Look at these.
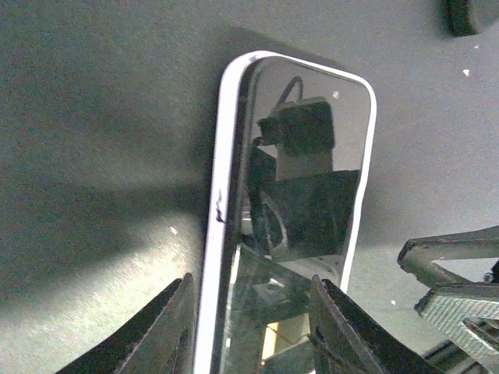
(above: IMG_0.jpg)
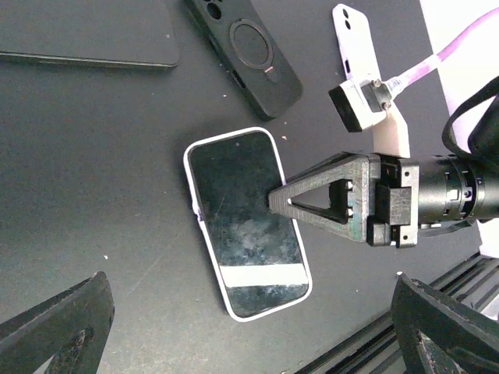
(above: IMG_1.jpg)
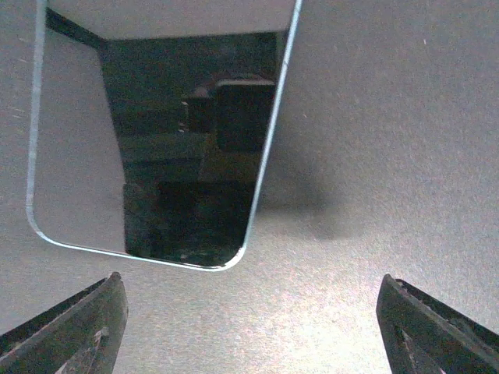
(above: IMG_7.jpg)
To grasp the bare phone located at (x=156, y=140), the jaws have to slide left.
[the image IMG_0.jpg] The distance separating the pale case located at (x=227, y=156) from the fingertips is 5.1 centimetres.
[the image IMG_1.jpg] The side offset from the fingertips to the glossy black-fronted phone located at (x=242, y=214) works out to 1.0 centimetres to the left.
